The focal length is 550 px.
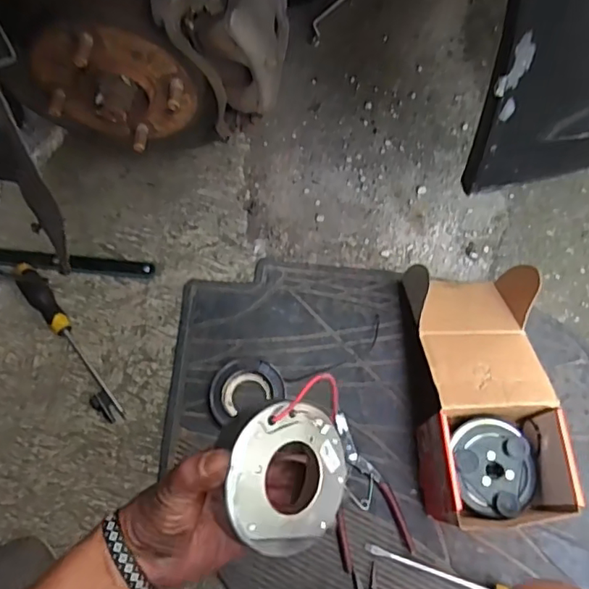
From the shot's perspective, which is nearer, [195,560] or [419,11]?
[195,560]

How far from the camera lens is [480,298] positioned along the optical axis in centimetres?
74.6

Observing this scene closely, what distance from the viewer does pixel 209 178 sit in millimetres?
832

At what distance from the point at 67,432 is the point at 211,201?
374mm

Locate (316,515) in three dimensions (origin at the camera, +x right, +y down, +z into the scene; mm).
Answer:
(15, 144, 360)

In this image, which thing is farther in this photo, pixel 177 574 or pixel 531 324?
pixel 531 324

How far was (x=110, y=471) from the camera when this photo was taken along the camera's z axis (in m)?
0.69

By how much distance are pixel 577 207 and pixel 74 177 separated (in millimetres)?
762

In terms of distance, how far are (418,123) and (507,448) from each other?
1.660 ft

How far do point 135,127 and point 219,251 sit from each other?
27.1cm

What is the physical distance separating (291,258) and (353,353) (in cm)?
16.9

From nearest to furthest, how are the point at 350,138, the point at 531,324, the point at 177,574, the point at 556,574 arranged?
the point at 177,574 → the point at 556,574 → the point at 531,324 → the point at 350,138

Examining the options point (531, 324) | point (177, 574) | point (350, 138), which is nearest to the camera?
point (177, 574)

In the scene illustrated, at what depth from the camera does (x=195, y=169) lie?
0.83 metres

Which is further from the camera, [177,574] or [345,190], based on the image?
[345,190]

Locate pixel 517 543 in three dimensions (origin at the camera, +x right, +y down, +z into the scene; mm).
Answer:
(274, 305, 674)

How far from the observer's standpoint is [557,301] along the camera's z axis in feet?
2.51

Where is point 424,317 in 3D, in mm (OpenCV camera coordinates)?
(163, 29, 681)

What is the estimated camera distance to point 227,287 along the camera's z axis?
30.49 inches

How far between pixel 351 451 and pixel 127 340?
33.4 cm

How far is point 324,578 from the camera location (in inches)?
25.35

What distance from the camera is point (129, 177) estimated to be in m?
0.83

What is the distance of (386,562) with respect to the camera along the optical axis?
0.66 meters
